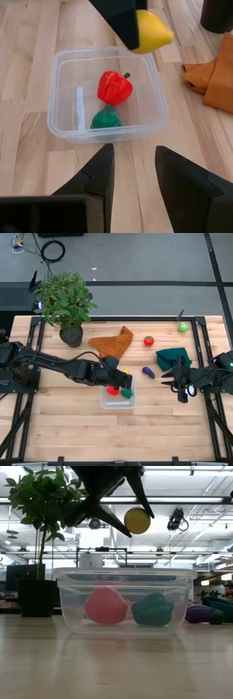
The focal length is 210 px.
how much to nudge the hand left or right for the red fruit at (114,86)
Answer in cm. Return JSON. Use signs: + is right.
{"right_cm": -0.9}
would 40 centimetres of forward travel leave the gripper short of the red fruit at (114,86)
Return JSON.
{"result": false}
